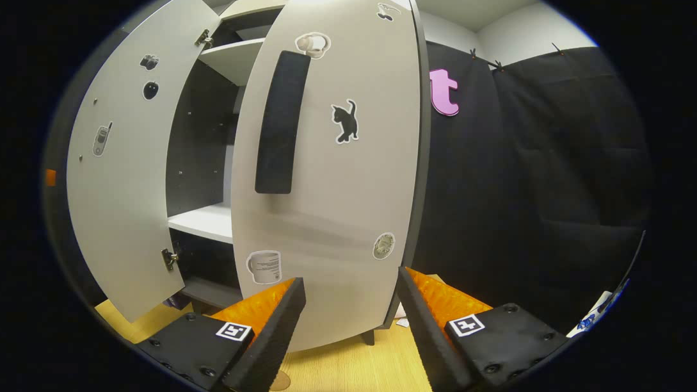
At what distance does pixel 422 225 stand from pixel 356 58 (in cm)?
80.7

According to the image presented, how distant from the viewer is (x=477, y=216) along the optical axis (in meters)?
0.866

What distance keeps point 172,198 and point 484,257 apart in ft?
4.342

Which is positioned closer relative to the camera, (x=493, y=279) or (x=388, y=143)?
(x=388, y=143)

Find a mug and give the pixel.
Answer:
(264, 267)

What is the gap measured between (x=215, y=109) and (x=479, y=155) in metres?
1.096

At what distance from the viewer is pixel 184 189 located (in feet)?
1.231

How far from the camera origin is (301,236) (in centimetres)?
22.7

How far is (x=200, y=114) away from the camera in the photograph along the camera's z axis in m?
0.383

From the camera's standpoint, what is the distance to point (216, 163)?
514 mm

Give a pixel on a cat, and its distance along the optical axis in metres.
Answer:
(345, 121), 0.233 metres

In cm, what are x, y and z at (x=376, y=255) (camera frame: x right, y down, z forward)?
(4.3, 10.7, 30.6)

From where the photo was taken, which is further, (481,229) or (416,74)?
(481,229)

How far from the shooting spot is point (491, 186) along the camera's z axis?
848 mm

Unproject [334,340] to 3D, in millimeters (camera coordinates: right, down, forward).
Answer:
(-25, 315, 300)

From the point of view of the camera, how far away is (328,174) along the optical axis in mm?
233

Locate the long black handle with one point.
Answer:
[281,121]

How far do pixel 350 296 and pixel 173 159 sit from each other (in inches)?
18.63

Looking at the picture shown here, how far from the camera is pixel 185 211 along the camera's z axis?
0.380 m

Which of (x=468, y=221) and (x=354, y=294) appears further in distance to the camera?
(x=468, y=221)
